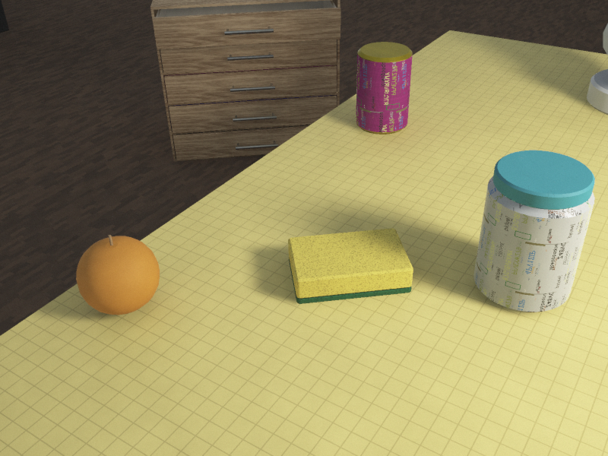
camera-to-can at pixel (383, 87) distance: 867 mm
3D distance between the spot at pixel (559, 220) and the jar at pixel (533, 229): 22 mm
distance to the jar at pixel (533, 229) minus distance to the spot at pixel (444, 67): -587 mm
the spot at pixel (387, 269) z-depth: 603 mm
